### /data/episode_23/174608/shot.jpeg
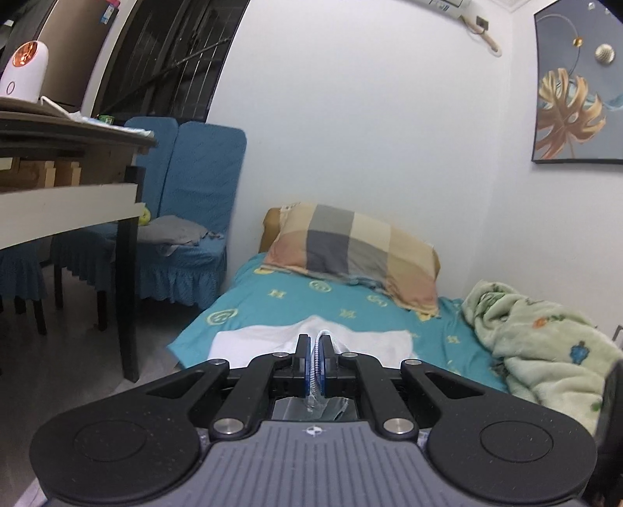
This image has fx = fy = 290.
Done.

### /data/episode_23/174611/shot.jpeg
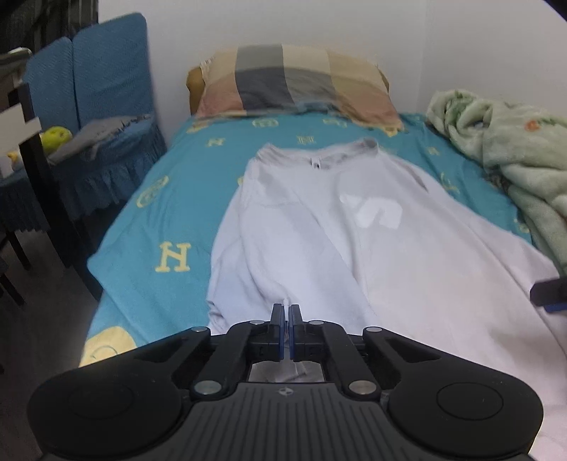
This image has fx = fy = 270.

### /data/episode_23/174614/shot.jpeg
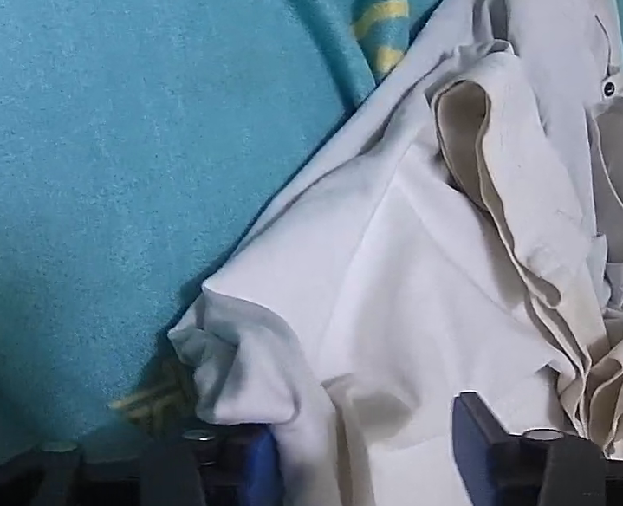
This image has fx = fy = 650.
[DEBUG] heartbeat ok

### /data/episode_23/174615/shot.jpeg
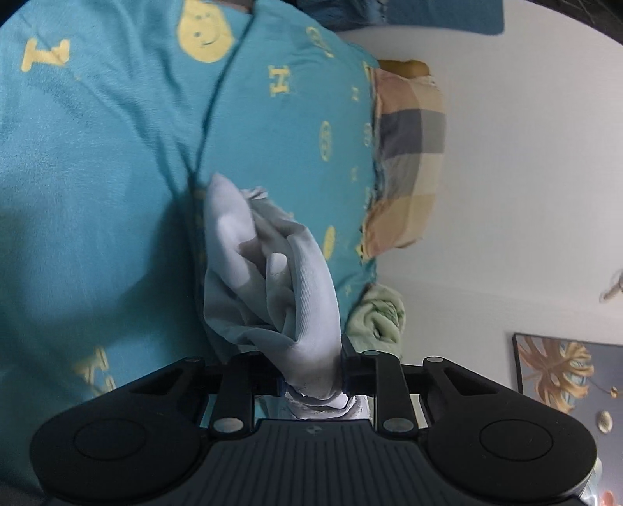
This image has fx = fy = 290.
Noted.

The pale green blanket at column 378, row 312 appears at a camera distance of 39.9 inches.
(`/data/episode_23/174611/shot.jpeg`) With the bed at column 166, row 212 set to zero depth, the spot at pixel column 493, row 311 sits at -6.1 inches.
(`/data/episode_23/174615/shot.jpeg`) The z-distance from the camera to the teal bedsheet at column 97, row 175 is 5.1 inches.
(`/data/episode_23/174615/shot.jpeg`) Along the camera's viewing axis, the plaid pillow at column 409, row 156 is 37.5 inches out.
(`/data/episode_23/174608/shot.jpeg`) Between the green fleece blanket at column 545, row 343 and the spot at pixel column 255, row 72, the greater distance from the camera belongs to the spot at pixel column 255, row 72.
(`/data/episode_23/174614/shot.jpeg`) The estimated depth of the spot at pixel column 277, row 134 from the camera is 8.3 inches.
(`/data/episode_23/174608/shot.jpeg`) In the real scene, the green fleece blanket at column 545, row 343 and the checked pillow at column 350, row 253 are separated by 31.1 inches, point to point.
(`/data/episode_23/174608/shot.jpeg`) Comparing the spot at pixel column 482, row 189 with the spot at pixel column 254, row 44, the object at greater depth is the spot at pixel column 482, row 189.
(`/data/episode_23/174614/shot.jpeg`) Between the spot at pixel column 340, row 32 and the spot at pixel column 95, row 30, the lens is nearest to the spot at pixel column 95, row 30.
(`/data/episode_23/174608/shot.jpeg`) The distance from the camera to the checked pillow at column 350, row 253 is 45.1 inches.
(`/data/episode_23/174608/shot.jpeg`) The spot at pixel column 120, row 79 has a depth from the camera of 47.4 inches.
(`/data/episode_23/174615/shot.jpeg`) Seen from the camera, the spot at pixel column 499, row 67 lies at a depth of 31.5 inches.
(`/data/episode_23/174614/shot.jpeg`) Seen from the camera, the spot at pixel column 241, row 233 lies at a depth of 7.9 inches.
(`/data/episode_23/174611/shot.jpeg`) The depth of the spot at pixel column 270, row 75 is 30.0 inches.
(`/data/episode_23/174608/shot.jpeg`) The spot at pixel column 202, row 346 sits 19.9 inches from the camera.
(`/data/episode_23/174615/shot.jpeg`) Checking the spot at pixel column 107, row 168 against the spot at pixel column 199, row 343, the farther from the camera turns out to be the spot at pixel column 199, row 343.
